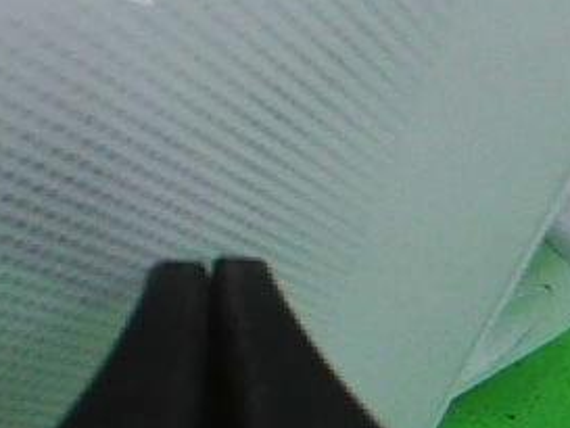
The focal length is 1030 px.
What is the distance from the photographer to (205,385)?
98mm

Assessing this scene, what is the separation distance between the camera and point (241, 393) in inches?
3.57

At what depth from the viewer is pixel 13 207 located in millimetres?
121

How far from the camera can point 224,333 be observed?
0.101m
